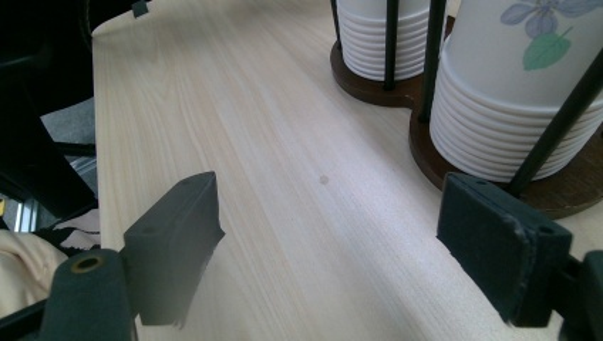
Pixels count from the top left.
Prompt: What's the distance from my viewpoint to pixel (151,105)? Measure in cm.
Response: About 28.5 cm from the camera.

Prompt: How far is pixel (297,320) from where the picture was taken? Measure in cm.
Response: 15.2 cm, roughly.

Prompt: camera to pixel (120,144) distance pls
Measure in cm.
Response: 26.2 cm or so.

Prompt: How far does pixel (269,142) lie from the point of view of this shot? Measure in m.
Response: Close to 0.224 m.

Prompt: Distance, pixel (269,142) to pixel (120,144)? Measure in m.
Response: I get 0.137 m.

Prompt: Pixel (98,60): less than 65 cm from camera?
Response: Yes.

